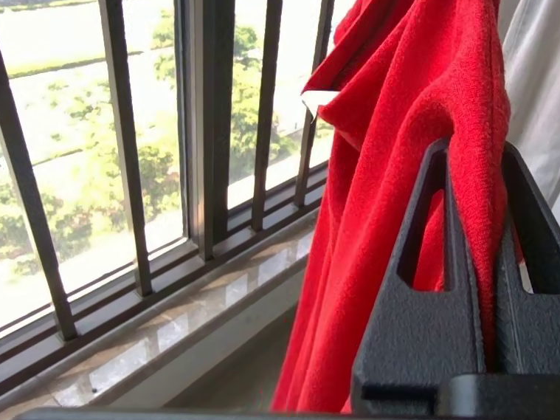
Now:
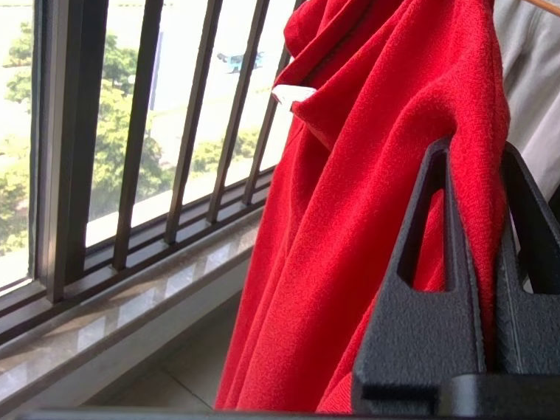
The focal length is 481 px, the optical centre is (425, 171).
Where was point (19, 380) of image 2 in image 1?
[183, 329]
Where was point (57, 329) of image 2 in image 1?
[209, 285]
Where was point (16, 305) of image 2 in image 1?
[176, 262]
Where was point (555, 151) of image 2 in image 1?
out of view
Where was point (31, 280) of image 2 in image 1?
[186, 239]
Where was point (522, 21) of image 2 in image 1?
out of view
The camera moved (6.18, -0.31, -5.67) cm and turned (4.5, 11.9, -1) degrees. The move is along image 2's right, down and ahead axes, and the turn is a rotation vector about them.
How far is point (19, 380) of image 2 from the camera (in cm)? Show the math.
Same point in image 1: (183, 329)
Lens distortion: small
Corrected for the turn = (183, 329) rotated by (-4.5, -11.9, 1) degrees = (26, 393)
Disparity in y = 393 − 380 = 13 px
Pixels from centre = 393 − 171 = 222 px
Depth = (focal length × move down − pixels from centre × move ahead) ÷ disparity = (481 × (-0.31) − 222 × (-5.67)) ÷ 13 = (-149.11 − (-1258.74)) ÷ 13 = 1109.63 ÷ 13 = 85.4 cm
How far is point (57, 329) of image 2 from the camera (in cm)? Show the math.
Same point in image 1: (209, 285)
Lens distortion: small
Corrected for the turn = (209, 285) rotated by (-4.5, -11.9, 1) degrees = (64, 338)
Disparity in y = 338 − 329 = 9 px, too small to triangulate
Depth ≈ 95.2 cm
